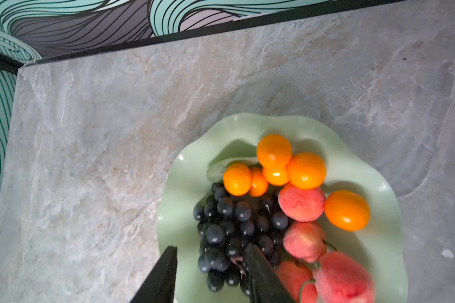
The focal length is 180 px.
- How far away is the bowl at (185, 174) from the hand's fingertips in inches?
- 4.9 inches.
